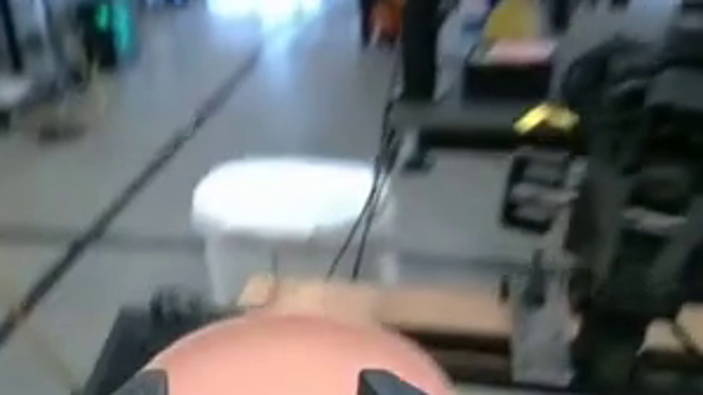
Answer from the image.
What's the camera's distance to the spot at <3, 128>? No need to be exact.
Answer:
137in
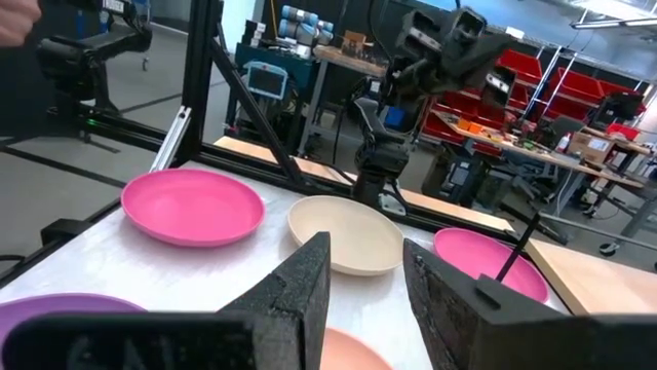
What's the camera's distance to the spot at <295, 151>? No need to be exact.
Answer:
105in
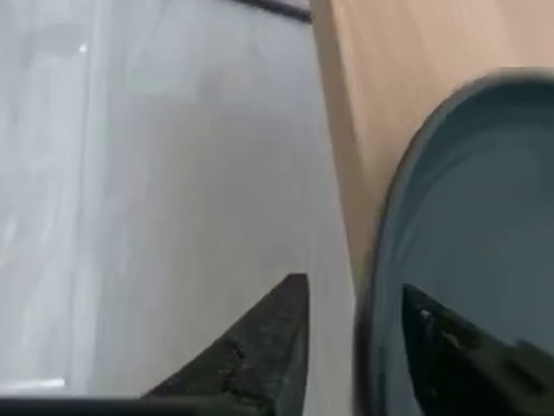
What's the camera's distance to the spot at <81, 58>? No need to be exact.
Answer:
11in
